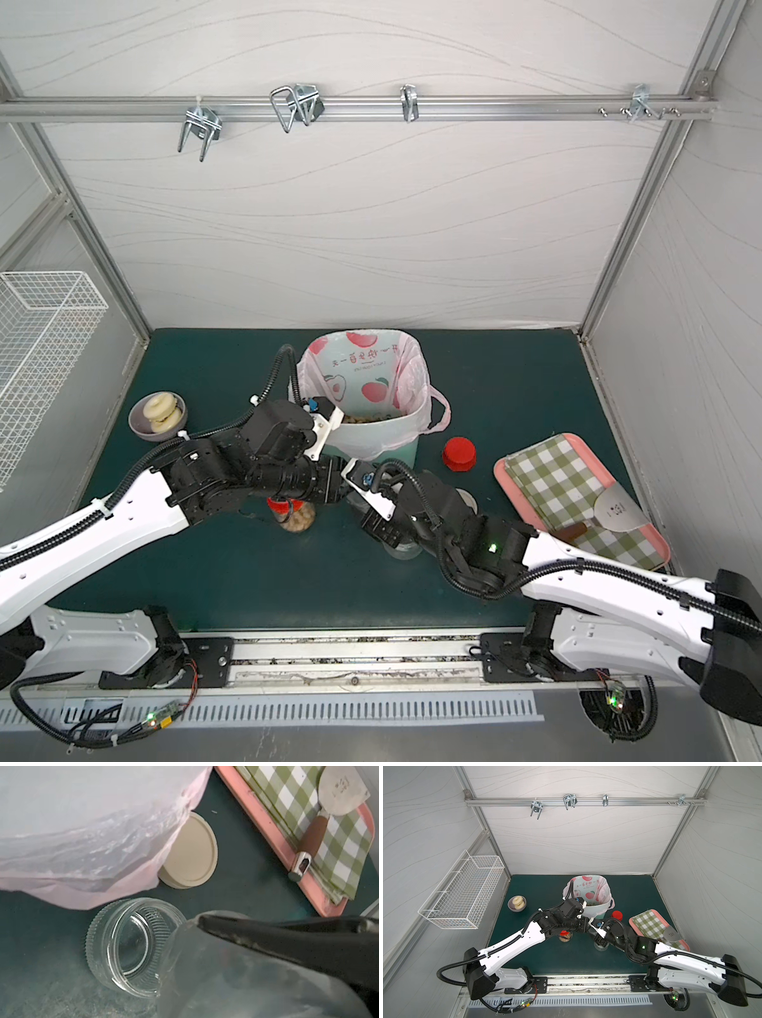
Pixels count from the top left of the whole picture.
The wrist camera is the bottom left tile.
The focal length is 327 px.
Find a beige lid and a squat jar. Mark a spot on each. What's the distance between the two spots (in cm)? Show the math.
Beige lid: at (187, 854), depth ≈ 35.2 cm
Squat jar: at (133, 950), depth ≈ 32.3 cm
Gap in the image plane ≈ 10.8 cm
Depth gap = 35.2 − 32.3 = 2.9 cm
Distance = √(gap in the image plane² + depth gap²) = √(10.8² + 2.9²) = 11.2 cm
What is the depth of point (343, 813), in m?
0.51
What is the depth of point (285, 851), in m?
0.45
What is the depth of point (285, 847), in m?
0.45
